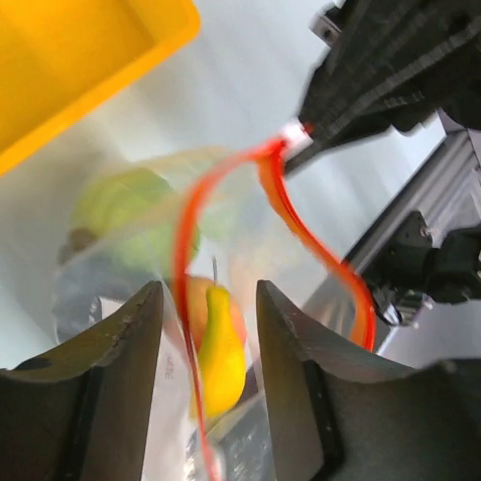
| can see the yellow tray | 1. |
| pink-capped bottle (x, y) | No pink-capped bottle in this image. |
